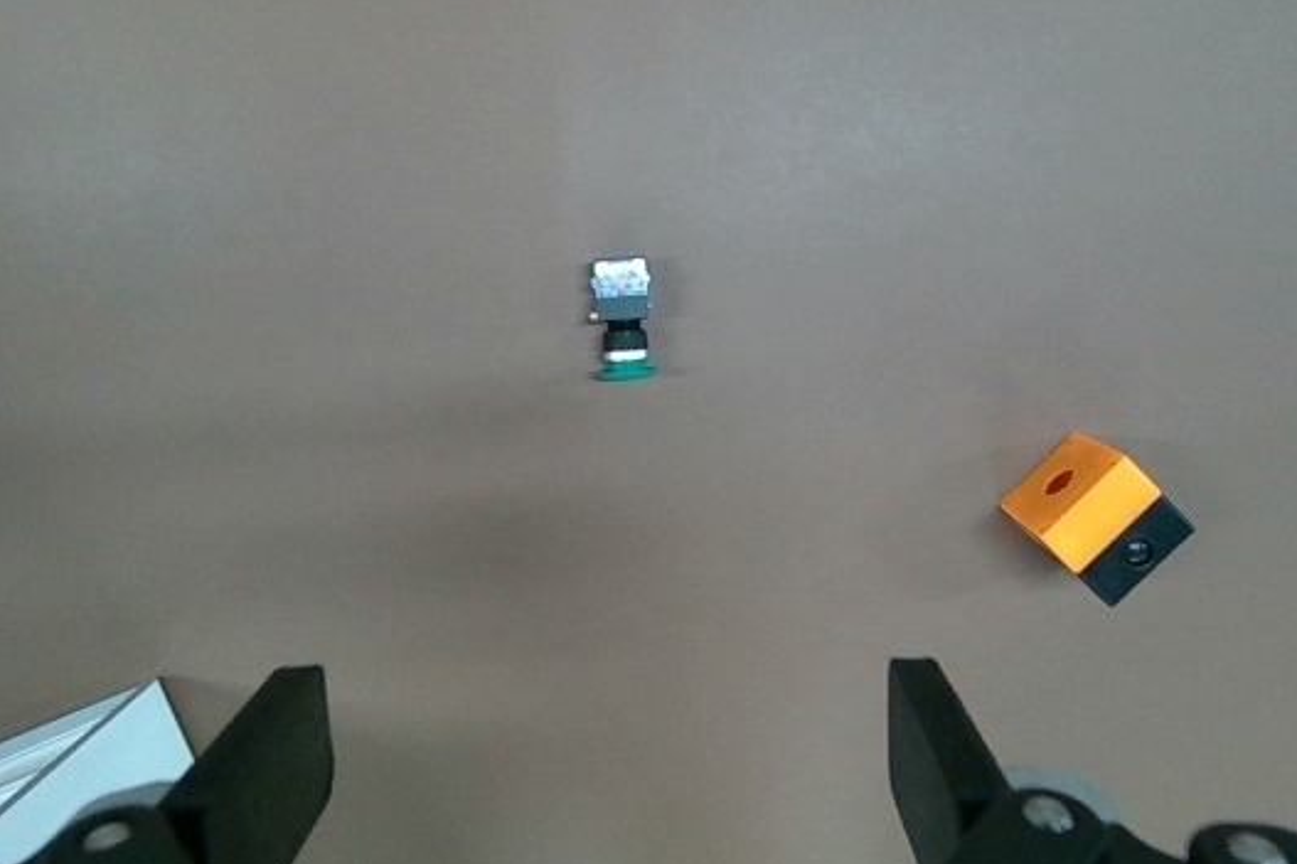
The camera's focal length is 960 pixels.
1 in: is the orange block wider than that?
Yes
